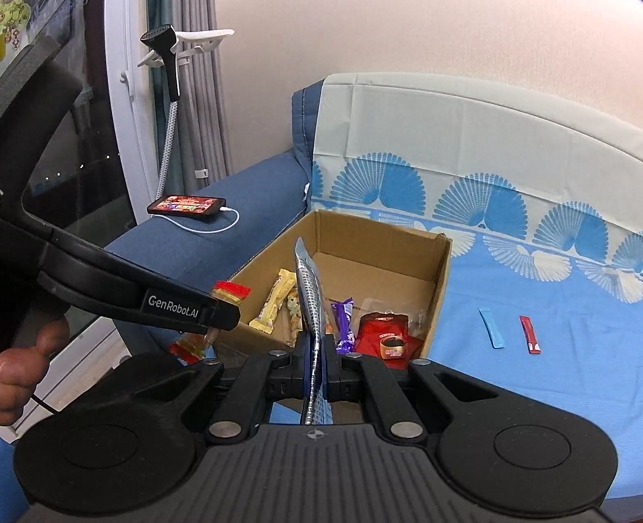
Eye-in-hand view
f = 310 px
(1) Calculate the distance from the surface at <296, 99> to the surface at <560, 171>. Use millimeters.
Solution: 767
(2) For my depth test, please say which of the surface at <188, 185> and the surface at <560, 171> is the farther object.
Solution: surface at <188, 185>
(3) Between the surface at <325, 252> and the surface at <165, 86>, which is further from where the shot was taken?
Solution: surface at <165, 86>
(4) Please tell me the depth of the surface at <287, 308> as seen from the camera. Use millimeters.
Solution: 512
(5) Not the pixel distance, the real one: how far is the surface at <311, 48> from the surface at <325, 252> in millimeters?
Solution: 738
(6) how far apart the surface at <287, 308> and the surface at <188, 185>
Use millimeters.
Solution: 728
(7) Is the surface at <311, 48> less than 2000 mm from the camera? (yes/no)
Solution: yes
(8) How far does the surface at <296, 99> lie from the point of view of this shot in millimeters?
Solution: 811
